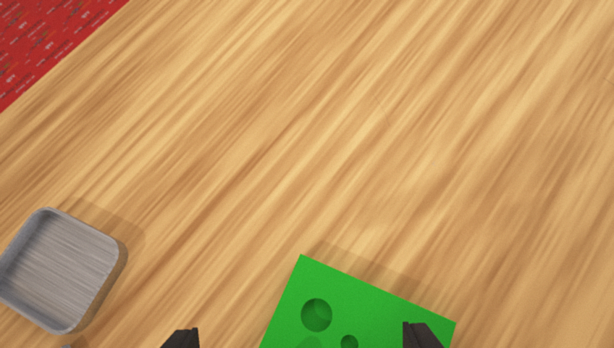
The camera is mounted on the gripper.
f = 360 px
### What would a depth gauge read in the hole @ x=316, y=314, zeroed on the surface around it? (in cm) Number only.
0.6

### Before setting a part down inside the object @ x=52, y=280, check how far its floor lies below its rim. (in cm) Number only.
0.8

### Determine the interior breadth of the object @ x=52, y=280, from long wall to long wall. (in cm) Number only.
5.3

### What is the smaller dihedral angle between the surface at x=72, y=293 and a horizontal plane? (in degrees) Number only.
0

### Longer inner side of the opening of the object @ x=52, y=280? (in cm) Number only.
6.5

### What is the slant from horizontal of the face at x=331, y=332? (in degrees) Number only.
0

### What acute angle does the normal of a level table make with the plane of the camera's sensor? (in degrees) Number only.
68

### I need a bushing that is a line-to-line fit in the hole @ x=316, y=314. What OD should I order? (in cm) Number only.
1.7

